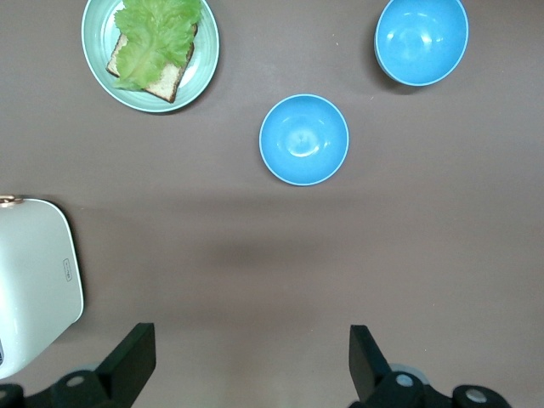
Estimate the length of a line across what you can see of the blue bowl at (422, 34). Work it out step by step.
Real size ≈ 12.9 cm
Edge pixels: (375, 42), (467, 42)
Size in pixels = 467 - 375 = 92 px
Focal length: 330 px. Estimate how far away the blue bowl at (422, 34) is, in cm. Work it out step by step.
Depth = focal length * real size / size in pixels = 330 * 12.9 / 92 = 46.3 cm
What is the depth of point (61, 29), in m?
0.50
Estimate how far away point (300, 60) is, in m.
0.52
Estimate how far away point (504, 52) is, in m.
0.53
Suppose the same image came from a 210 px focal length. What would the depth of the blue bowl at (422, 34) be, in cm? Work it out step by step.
Depth = focal length * real size / size in pixels = 210 * 12.9 / 92 = 29.4 cm
